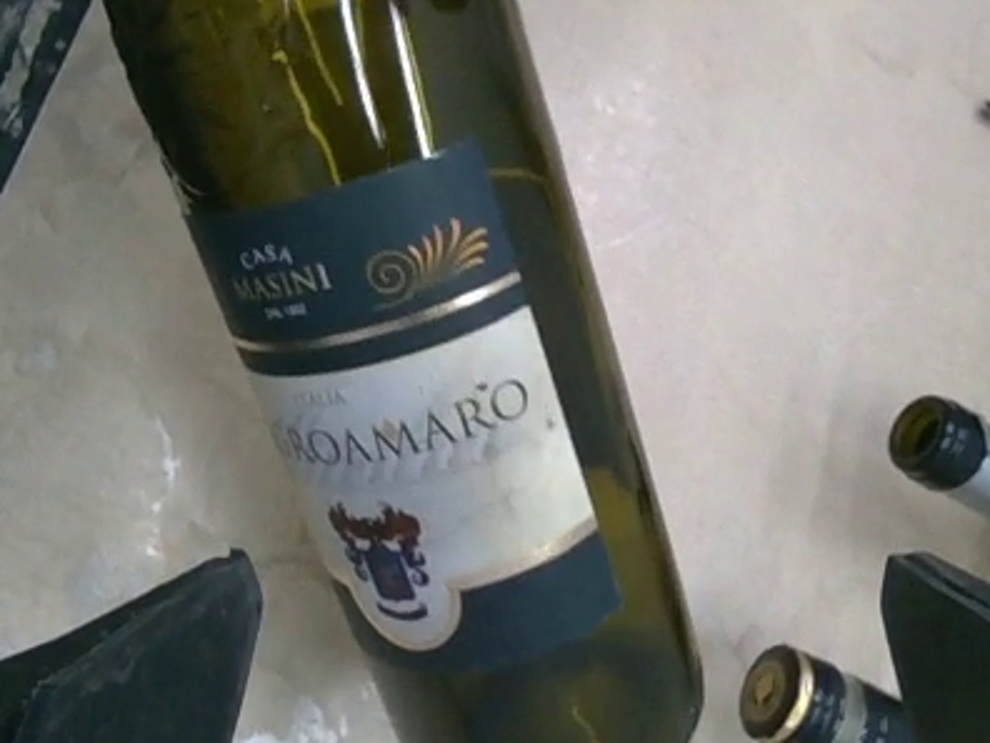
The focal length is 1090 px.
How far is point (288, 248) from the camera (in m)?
0.187
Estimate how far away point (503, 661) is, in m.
0.212
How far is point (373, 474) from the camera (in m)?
0.201
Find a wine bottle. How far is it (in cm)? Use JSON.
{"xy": [821, 719], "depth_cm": 30.2}
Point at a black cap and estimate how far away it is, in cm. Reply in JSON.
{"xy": [938, 434], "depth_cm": 33.8}
